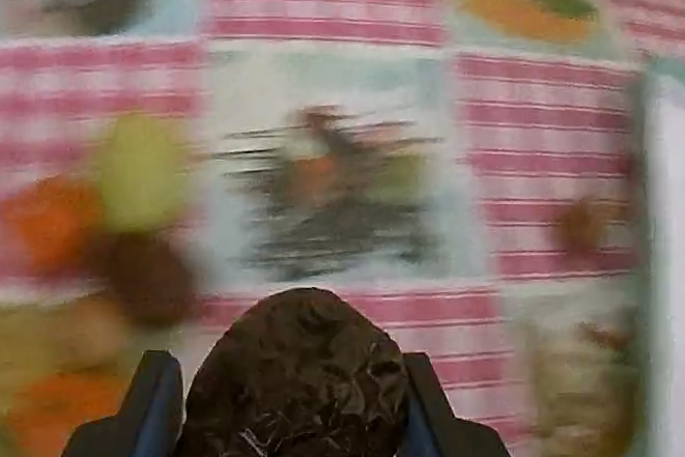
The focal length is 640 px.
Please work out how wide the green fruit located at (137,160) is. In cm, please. about 3.4 centimetres
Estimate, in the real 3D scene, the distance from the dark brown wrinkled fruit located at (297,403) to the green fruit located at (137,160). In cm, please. about 15.0 centimetres
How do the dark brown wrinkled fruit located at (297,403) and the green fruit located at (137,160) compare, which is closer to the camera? the dark brown wrinkled fruit
